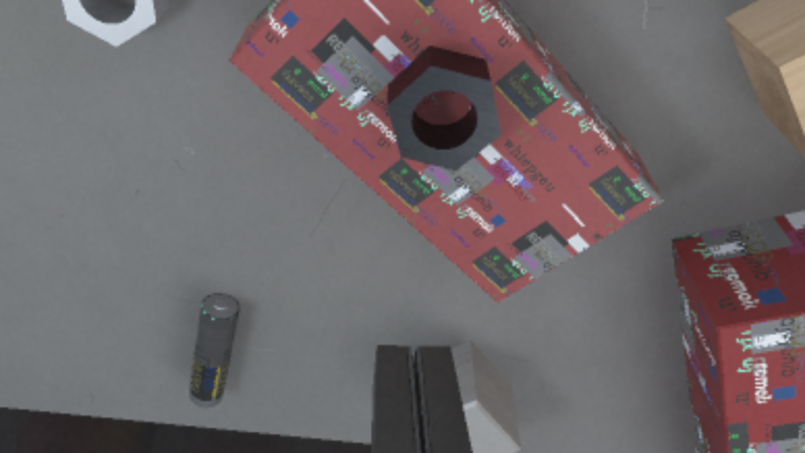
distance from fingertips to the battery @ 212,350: 208 millimetres
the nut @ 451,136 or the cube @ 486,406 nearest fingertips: The nut
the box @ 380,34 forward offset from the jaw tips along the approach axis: 118 millimetres
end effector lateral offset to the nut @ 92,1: 101 millimetres left
